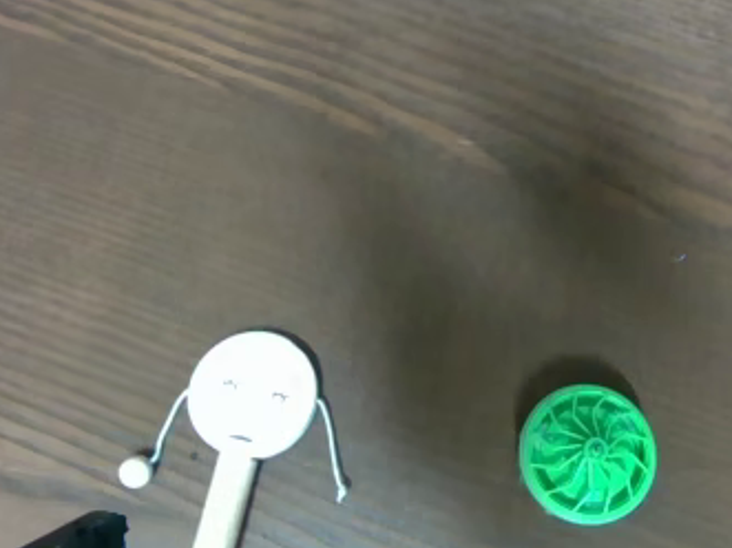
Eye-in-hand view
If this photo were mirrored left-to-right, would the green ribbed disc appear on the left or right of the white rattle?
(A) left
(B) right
A
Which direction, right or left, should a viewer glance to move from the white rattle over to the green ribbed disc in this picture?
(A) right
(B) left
A
